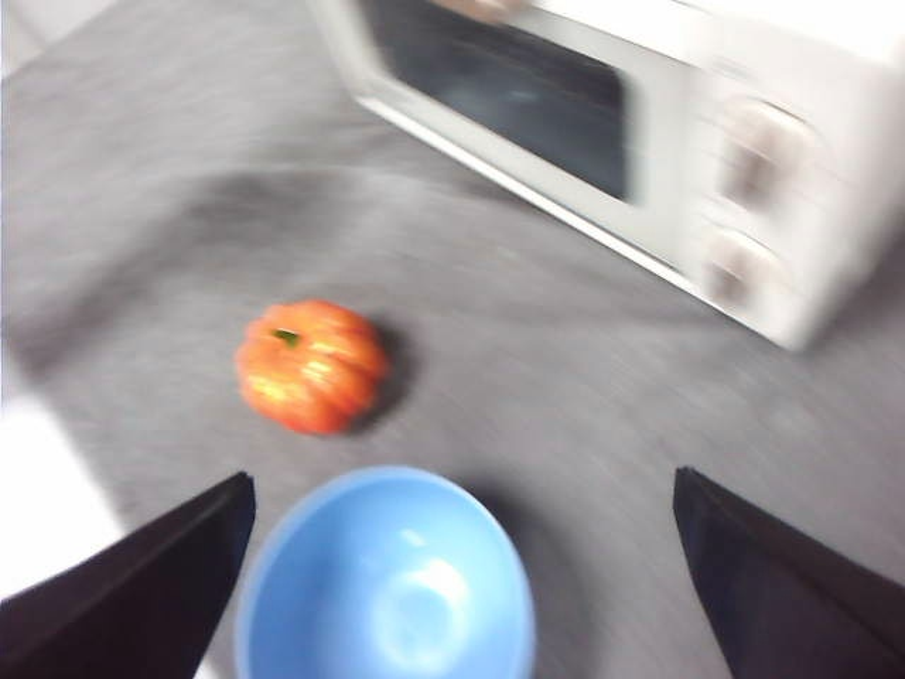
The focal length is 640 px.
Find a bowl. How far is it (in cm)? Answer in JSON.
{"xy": [386, 572], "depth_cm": 35.0}
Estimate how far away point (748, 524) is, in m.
0.097
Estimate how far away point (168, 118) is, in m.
0.605
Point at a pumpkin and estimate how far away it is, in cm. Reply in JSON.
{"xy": [310, 364], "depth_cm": 36.9}
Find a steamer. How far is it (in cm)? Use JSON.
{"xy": [594, 128], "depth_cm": 32.8}
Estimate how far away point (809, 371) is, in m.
0.359
